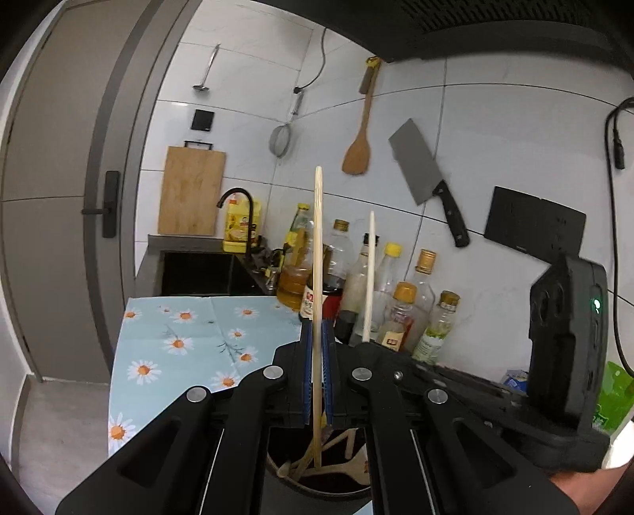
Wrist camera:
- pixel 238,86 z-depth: 807 mm.
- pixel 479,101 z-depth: 304 mm.
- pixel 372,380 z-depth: 76 mm.
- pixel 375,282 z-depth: 468 mm.
